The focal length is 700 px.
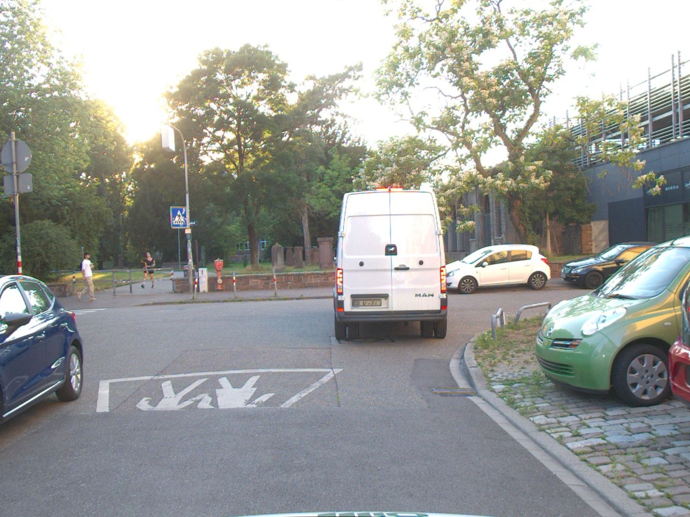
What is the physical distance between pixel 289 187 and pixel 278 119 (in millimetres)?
4700

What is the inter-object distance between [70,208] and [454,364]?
33462mm

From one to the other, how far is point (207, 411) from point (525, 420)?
321 cm

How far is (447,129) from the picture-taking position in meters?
24.2

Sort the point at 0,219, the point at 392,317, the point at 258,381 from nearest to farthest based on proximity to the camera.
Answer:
the point at 258,381
the point at 392,317
the point at 0,219

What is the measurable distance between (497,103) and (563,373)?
65.3 feet

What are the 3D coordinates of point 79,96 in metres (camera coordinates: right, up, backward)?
(-13.34, 7.76, -34.74)

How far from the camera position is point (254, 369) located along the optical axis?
9801mm

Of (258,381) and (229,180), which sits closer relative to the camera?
(258,381)

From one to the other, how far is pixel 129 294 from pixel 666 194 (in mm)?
26042

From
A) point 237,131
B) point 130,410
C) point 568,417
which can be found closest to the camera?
point 568,417

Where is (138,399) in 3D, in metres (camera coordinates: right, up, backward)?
(-2.38, -1.55, -8.00)

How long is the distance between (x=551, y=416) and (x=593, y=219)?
111 feet

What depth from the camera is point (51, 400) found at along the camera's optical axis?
766 cm

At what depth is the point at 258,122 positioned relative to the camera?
43.5 metres

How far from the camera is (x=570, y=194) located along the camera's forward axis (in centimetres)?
3663

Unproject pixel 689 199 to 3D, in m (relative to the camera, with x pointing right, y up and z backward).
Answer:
(16.13, 2.65, -32.78)

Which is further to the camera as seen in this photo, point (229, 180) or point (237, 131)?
point (237, 131)

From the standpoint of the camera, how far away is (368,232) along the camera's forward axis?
1179 cm

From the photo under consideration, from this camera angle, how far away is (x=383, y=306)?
11771mm

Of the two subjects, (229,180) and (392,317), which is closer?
(392,317)

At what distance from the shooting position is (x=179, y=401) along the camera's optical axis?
7713 mm

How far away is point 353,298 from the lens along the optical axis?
1180 centimetres
